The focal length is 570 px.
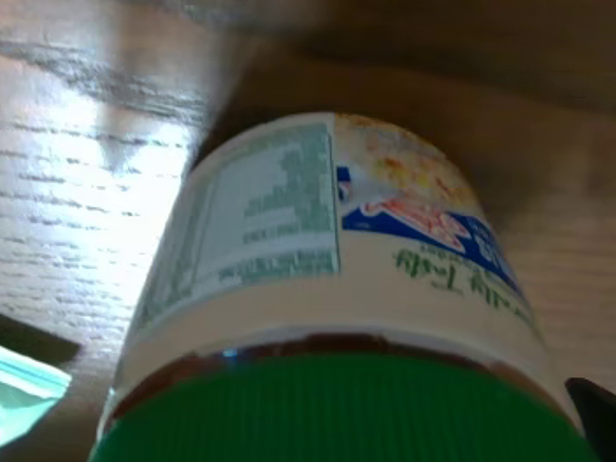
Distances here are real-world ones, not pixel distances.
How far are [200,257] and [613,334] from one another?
0.374 ft

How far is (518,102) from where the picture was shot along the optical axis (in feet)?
0.36

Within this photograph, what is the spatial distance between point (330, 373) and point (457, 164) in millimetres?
70

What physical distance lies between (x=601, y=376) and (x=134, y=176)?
13.0 centimetres

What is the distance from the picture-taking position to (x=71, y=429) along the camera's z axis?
0.559 ft

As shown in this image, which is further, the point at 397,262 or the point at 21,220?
the point at 21,220

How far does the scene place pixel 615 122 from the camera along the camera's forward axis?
0.11m

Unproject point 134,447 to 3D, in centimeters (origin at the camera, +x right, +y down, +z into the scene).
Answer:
(-2.0, 2.4, 6.3)

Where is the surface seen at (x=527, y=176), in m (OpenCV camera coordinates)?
(0.045, -0.011, 0.121)

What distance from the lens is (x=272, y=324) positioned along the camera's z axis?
0.07 m

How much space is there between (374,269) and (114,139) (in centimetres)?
6.7

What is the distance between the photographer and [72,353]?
151 mm

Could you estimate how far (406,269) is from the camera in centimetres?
7.4

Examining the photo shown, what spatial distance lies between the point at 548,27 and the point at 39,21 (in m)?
0.09

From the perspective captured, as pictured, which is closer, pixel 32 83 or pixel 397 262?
pixel 397 262

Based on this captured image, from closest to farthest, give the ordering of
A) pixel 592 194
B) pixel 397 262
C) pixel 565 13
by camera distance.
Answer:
1. pixel 397 262
2. pixel 565 13
3. pixel 592 194

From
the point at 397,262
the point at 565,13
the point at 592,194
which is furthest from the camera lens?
the point at 592,194

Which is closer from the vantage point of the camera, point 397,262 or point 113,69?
point 397,262

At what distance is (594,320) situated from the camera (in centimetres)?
14.5

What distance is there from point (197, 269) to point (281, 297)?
17 mm

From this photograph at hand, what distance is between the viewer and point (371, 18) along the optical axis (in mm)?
101

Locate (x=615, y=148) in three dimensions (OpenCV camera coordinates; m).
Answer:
(0.061, -0.016, 0.118)

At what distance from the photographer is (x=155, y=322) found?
7.9cm
